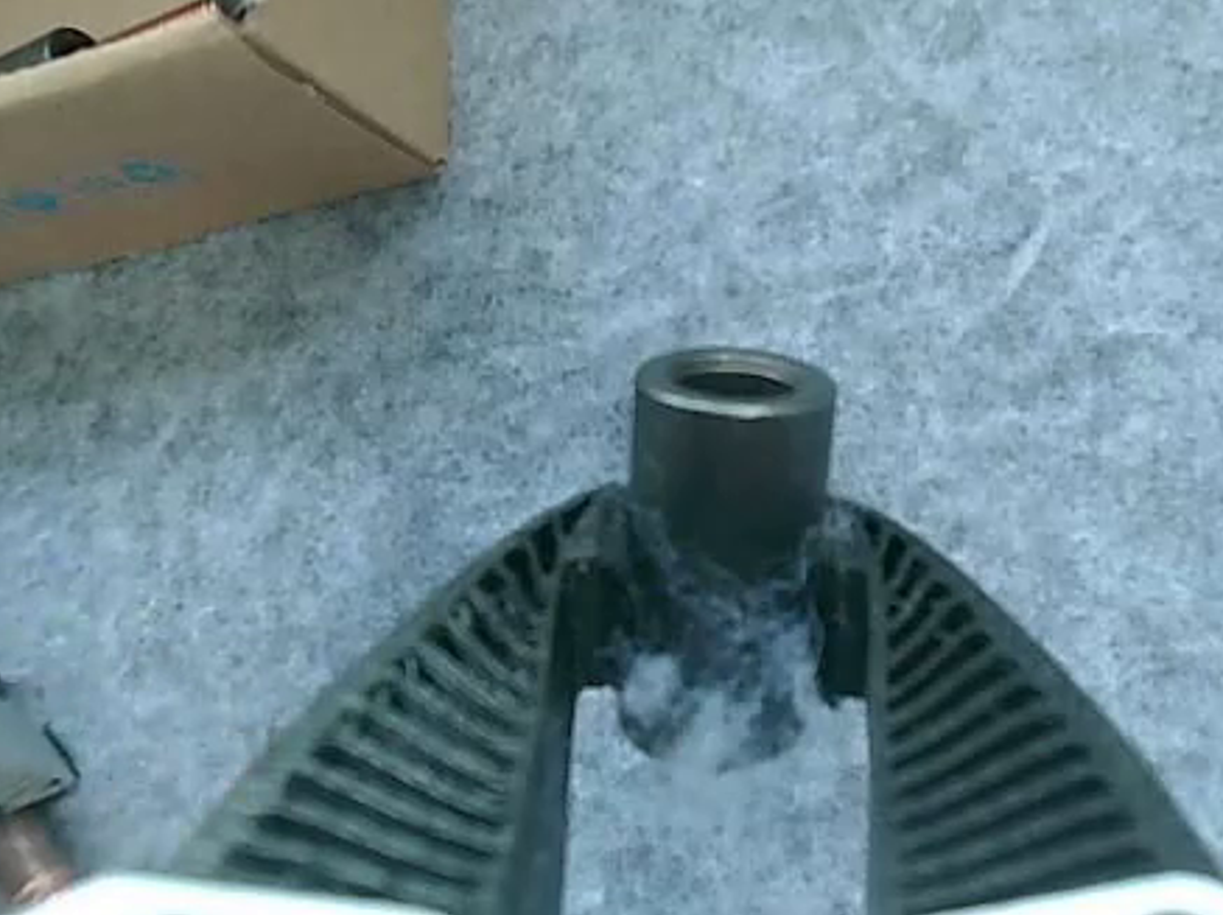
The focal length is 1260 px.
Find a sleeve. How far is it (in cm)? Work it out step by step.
Pixel: (737, 440)
Opposite edges: (721, 564), (739, 349)
Span in pixels = √((739 − 721)² + (564 − 349)²) = 216 px
Physical span ≈ 2.0 cm
Distance from the camera = focal length × physical span ÷ span in pixels = 1260 × 2.0 ÷ 216 = 11.7 cm
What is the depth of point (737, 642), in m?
0.111
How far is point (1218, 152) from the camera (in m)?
0.169
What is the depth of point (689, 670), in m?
0.110
